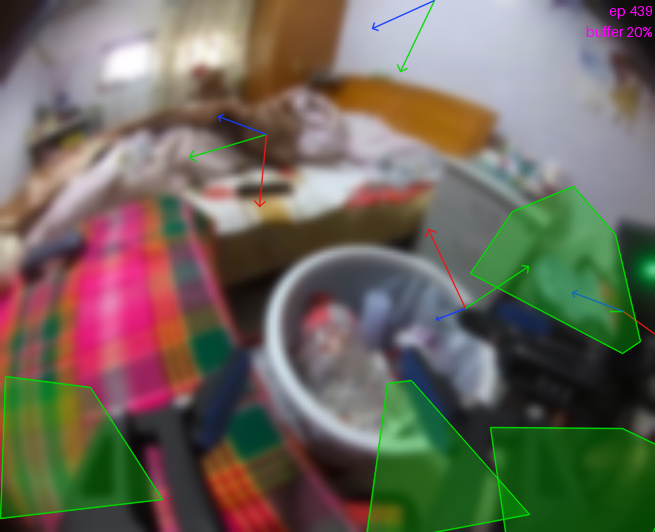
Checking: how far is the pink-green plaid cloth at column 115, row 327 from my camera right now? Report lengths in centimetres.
About 17.7 centimetres
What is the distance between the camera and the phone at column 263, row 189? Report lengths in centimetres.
About 64.9 centimetres
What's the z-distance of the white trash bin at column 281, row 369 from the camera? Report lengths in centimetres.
About 18.3 centimetres
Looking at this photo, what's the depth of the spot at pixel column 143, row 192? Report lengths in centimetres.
About 48.8 centimetres
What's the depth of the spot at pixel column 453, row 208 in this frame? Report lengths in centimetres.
About 70.6 centimetres
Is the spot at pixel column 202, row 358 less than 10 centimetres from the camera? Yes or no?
No
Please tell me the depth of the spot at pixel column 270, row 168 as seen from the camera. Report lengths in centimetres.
About 77.8 centimetres
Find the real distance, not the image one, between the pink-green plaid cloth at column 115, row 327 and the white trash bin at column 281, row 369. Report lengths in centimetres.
About 16.9 centimetres
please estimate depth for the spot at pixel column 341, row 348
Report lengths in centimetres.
About 20.7 centimetres
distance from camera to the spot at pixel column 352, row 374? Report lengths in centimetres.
About 20.6 centimetres
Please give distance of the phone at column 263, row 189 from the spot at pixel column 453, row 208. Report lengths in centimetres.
About 58.2 centimetres
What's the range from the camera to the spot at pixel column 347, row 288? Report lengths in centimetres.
About 32.1 centimetres
